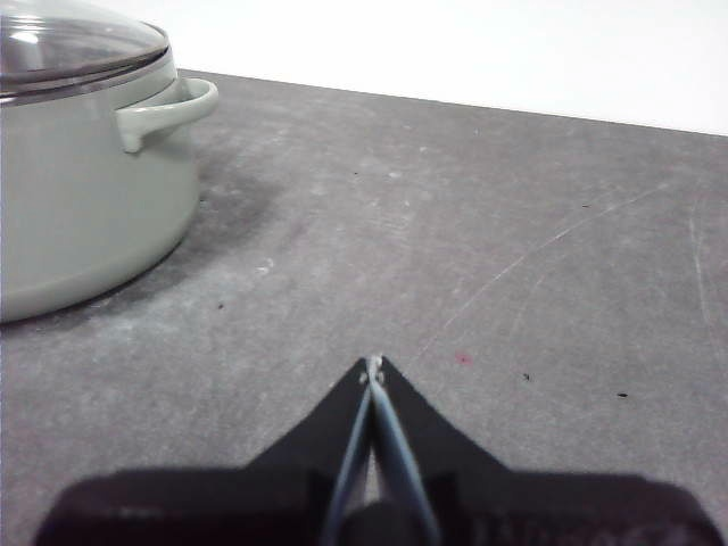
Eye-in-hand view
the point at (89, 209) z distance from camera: 0.281 m
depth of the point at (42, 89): 0.247 m
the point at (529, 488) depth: 0.055 m
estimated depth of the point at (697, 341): 0.328 m
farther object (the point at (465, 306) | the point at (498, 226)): the point at (498, 226)
